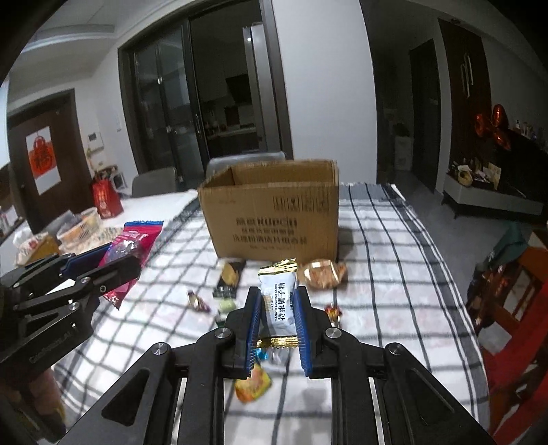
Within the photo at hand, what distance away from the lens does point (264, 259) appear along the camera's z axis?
0.392 m

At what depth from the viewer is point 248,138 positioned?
3267 millimetres

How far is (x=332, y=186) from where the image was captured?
282 millimetres

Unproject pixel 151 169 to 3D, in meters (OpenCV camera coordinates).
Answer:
(-1.313, -0.695, 1.844)

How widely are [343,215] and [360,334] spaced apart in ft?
1.074

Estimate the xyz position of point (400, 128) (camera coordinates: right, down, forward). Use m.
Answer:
(2.046, -1.776, 2.728)

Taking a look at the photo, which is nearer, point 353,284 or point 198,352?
point 198,352

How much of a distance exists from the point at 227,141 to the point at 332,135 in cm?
260.2

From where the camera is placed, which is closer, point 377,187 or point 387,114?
point 377,187

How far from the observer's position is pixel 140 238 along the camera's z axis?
5.52 inches

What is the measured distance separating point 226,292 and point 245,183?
253mm

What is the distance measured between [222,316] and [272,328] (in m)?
0.215

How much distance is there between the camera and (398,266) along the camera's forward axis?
335mm

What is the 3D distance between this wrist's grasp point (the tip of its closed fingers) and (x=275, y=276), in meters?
0.011

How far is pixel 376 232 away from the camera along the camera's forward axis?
0.428 metres

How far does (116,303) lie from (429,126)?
3.289 meters

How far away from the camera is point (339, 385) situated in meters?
0.050

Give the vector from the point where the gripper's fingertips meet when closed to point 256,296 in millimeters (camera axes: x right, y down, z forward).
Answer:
(-12, -6, -25)

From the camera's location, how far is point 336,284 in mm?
296

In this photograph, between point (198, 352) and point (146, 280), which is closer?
point (198, 352)

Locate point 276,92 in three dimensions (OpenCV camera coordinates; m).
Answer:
(-0.004, -0.960, 1.181)

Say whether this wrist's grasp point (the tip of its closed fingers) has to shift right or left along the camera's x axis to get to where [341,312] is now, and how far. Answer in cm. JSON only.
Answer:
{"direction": "right", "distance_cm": 9.2}

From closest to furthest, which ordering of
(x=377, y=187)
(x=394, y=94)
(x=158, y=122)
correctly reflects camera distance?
(x=377, y=187)
(x=158, y=122)
(x=394, y=94)

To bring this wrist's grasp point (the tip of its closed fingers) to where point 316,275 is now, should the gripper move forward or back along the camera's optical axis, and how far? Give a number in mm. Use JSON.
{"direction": "forward", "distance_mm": 184}

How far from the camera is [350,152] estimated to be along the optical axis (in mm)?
1310

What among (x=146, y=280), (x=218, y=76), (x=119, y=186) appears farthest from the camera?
(x=218, y=76)

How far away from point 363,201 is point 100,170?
2.459 meters
